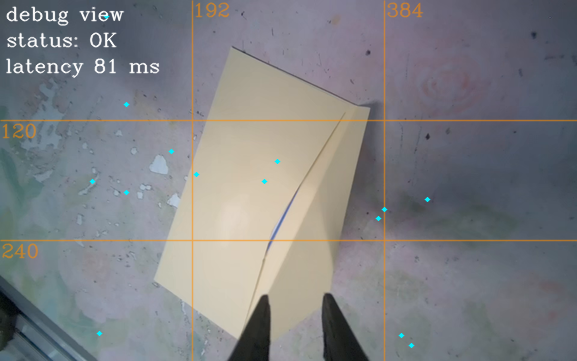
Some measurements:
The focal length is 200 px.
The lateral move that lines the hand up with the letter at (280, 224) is 0.8cm to the left.
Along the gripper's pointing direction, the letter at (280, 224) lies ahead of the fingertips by 7.1cm.
